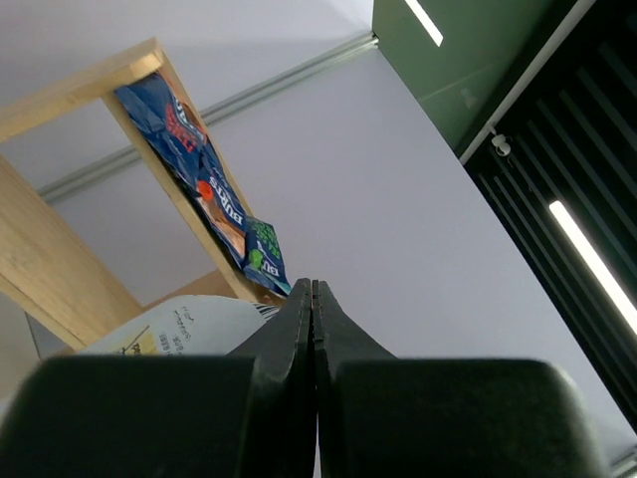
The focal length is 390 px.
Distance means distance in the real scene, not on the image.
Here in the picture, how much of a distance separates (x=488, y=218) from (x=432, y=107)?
136.6cm

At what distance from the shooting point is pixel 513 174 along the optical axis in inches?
100.49

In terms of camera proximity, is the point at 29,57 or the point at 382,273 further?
the point at 382,273

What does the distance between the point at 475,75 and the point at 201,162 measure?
1.835 m

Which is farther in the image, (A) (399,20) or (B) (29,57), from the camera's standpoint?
(A) (399,20)

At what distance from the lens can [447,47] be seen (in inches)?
64.31

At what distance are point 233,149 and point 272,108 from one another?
5.39 inches

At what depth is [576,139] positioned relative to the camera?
6.582 feet

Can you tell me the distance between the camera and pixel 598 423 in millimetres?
728

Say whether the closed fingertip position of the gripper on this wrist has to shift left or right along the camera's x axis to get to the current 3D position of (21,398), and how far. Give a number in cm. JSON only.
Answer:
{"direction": "left", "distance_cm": 2.3}

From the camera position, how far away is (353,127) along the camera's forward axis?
88.9 centimetres

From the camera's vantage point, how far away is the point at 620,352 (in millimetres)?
2357

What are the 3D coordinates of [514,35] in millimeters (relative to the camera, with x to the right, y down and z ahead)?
(891, -952, 1761)

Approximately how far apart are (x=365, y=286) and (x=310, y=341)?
71.5cm

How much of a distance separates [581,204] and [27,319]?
254.5 cm

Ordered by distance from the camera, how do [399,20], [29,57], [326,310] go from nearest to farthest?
[326,310]
[29,57]
[399,20]

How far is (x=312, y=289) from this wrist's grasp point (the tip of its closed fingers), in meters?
0.013

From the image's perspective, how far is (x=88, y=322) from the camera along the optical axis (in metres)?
0.531

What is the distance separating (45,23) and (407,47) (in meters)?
1.299

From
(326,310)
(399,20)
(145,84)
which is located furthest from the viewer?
(399,20)

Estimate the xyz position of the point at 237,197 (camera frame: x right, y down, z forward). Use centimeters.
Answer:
(-13.5, -7.4, 63.6)

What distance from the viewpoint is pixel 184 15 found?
0.667 metres

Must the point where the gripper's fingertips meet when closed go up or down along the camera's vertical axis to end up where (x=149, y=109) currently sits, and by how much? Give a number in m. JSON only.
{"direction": "up", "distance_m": 0.155}

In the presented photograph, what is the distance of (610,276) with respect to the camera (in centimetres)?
219.7

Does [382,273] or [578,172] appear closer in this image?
[382,273]

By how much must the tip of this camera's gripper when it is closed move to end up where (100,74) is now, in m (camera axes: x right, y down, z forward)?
(-0.214, -0.184, 0.227)

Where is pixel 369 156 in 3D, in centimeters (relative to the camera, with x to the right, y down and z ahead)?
(11.2, -19.2, 87.0)
